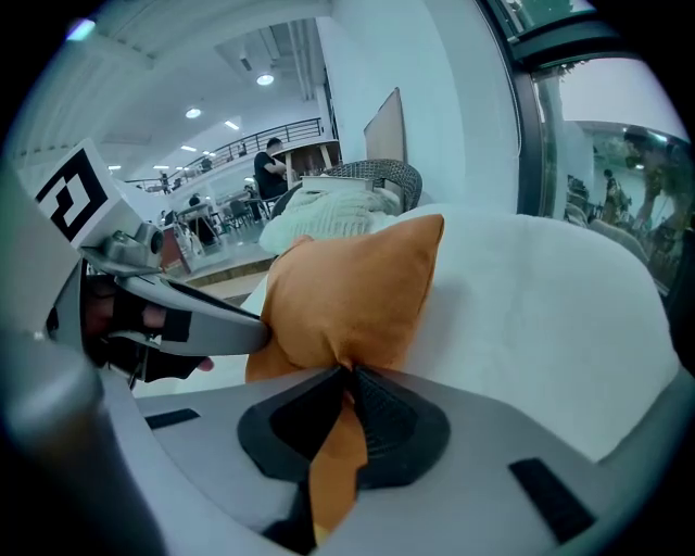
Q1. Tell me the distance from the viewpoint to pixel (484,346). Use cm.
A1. The depth is 12.7 cm.

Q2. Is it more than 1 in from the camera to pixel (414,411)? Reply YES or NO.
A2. YES

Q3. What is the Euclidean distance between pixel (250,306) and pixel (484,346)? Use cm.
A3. Straight line: 36.3 cm.

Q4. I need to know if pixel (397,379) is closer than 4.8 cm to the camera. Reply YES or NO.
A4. NO

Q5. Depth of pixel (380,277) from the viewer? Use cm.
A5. I'd say 10.3 cm.

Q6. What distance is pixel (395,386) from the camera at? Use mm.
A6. Around 73 mm.

